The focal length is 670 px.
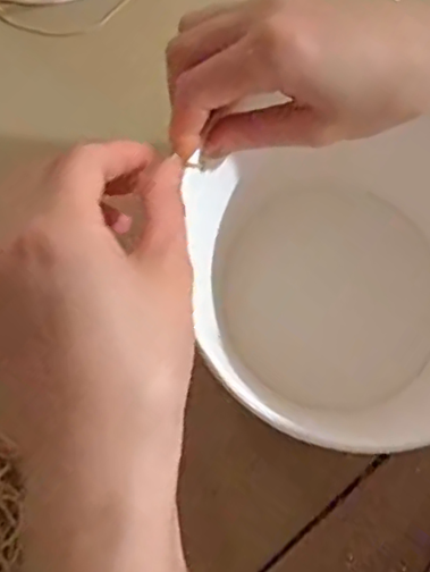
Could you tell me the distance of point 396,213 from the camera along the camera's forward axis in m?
0.406

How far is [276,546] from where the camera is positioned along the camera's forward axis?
1.270 ft

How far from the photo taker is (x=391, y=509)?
1.275 ft

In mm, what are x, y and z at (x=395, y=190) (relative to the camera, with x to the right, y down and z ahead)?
(111, -59, 404)

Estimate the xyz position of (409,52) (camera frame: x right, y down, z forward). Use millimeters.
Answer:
(75, -89, 243)

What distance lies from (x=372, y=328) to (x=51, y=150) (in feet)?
0.842

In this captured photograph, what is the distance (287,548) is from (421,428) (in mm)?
94

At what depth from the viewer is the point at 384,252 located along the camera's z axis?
0.409m

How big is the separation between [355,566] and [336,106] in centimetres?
24.9

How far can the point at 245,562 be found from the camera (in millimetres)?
383

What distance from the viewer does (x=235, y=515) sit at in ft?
1.285

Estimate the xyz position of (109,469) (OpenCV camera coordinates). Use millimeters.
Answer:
(-32, 54, 228)

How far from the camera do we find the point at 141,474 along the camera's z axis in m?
0.231

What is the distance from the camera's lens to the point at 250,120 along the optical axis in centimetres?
27.9

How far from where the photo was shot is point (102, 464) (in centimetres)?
22.8
